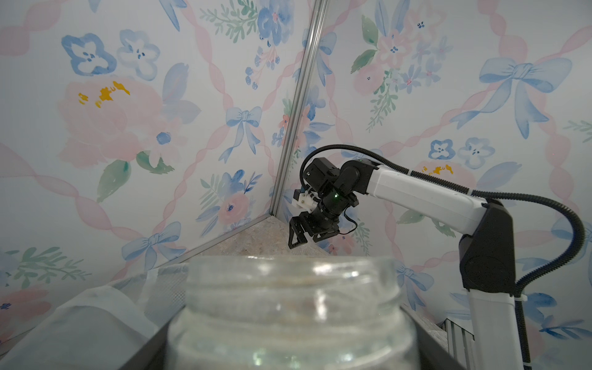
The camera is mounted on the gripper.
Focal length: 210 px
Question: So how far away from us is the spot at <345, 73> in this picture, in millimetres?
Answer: 686mm

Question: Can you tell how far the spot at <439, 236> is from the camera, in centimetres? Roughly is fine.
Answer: 63cm

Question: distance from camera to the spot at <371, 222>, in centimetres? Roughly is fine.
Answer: 74cm

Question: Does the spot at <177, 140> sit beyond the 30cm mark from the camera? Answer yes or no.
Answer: yes

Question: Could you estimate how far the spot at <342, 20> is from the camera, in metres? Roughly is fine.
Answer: 0.66m

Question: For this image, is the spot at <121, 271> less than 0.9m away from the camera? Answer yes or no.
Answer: yes

